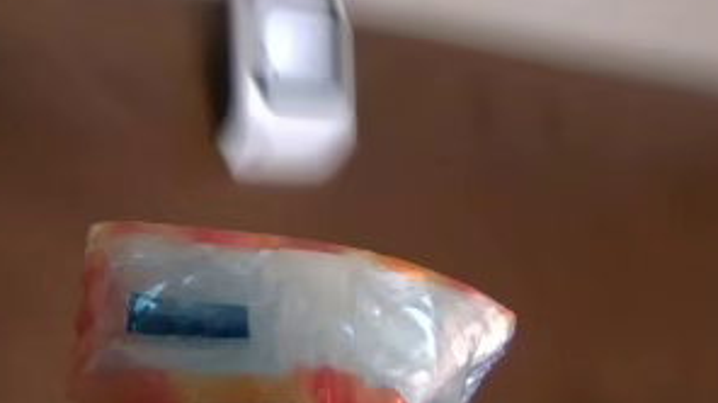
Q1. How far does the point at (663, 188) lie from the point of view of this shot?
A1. About 83.9 cm

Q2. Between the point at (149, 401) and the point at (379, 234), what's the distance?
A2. About 54.1 cm

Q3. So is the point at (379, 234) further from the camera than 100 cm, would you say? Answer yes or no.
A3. No

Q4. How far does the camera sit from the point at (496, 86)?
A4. About 76.9 cm

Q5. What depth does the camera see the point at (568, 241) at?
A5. About 72.9 cm

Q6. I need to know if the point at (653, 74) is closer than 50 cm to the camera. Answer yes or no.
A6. No

